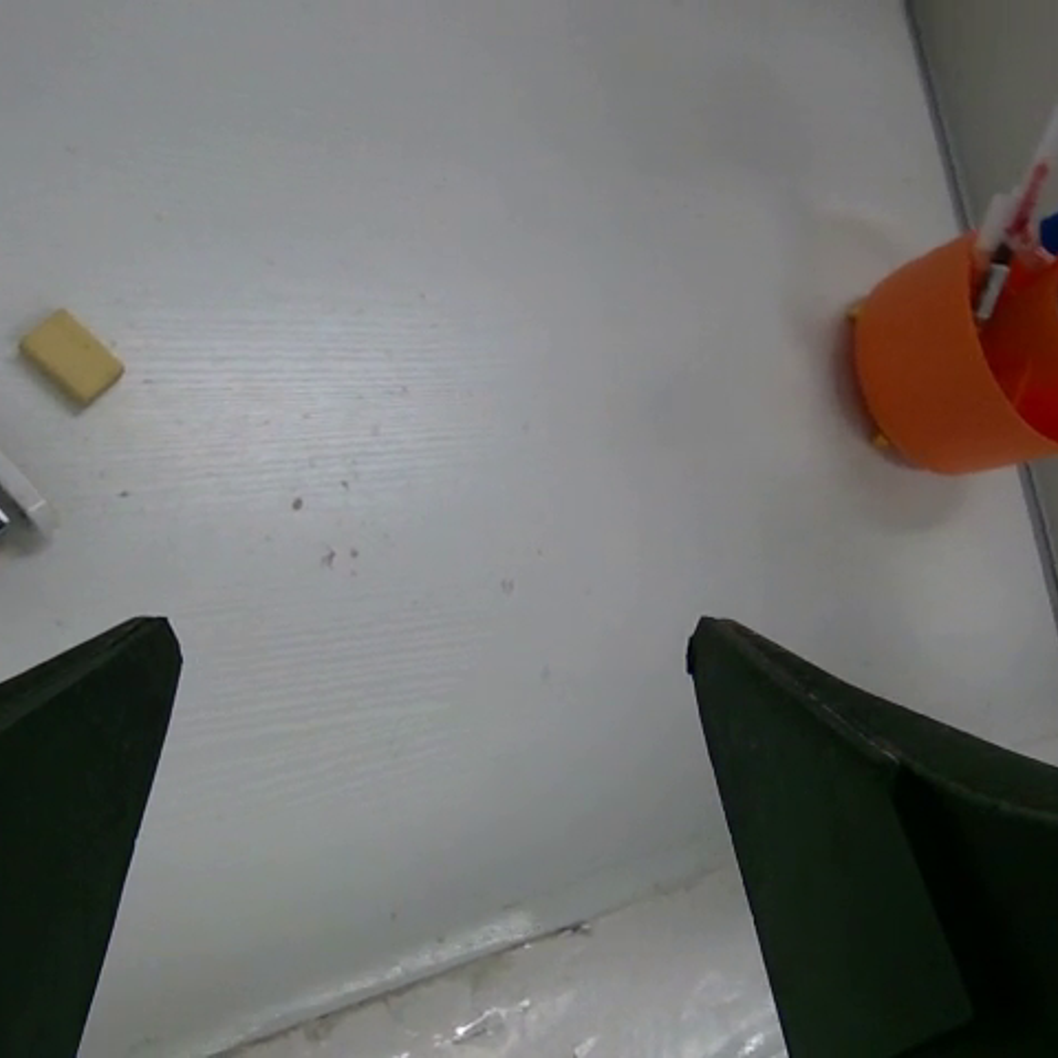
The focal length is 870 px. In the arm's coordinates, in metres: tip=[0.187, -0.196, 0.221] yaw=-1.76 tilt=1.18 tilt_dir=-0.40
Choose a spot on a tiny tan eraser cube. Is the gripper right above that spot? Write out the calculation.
Tiny tan eraser cube: pixel (60, 347)
Spot straight below the gripper: (196, 699)
Offset right in the picture ≈ -0.062 m
Offset up in the picture ≈ 0.129 m
Picture right, in the arm's axes = (cos(yaw), sin(yaw)) = (cos(-1.76), sin(-1.76)) = (-0.188, -0.982)
Picture up, in the arm's axes = (-sin(yaw), cos(yaw)) = (0.982, -0.188)
Move = offset right × picture right + offset up × picture up = -0.062 × (-0.188, -0.982) + 0.129 × (0.982, -0.188) = (0.138, 0.037) m
Goal = tip + move = (0.187, -0.196) + (0.138, 0.037) = (0.325, -0.159) m
Length of the move = √(0.138² + 0.037²) = 0.143 m
Lined up (within 0.02 m)? 0.143 ≥ 0.02, so no
